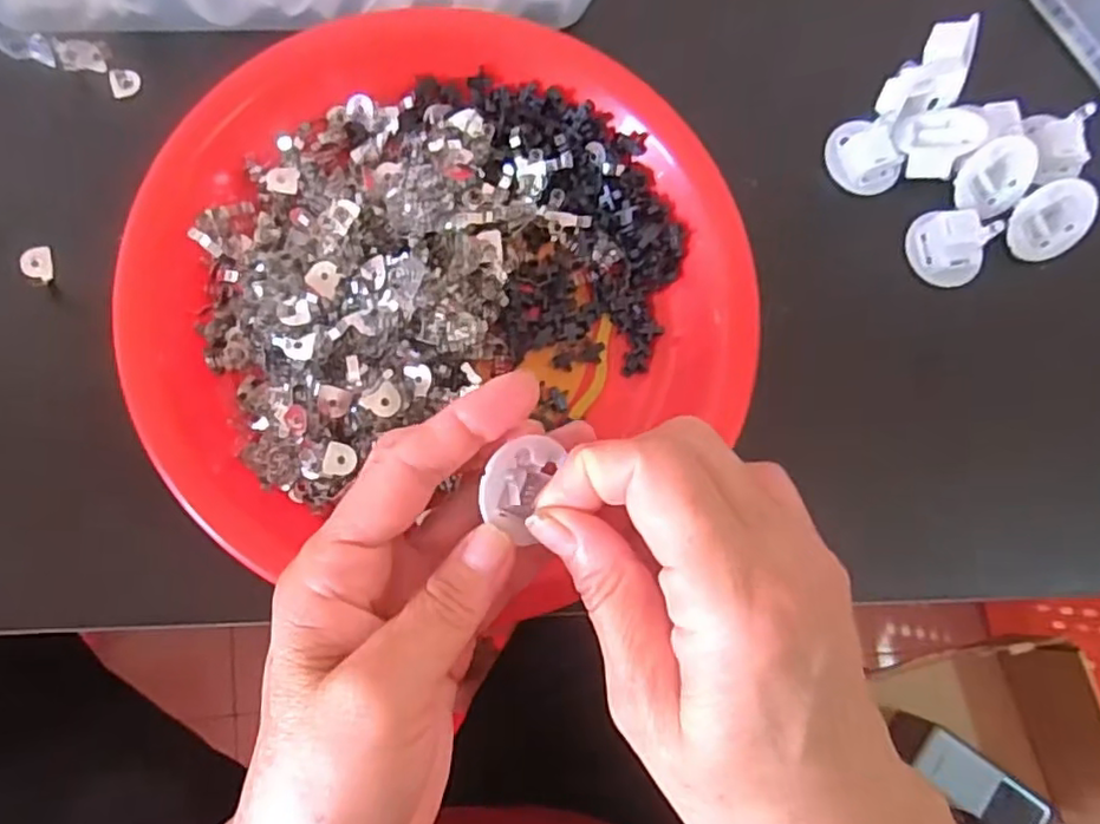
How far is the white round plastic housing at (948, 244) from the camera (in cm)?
30.1
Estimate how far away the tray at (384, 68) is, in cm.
27.5
